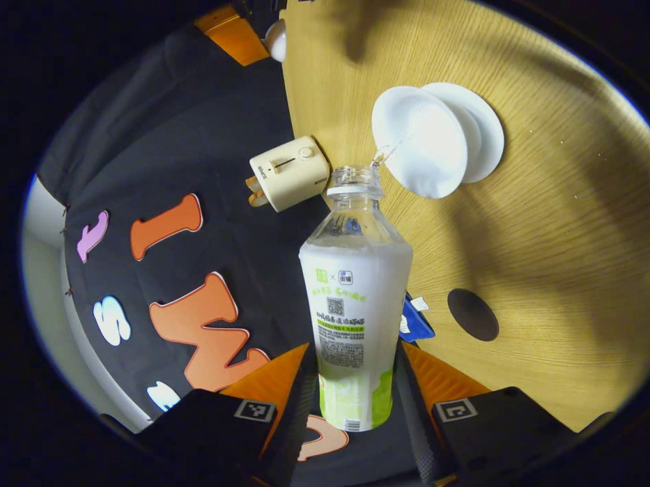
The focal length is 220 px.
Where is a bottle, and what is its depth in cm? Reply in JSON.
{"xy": [355, 255], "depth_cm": 9.4}
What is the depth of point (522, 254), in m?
0.160
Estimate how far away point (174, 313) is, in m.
0.433
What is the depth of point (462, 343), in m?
0.339
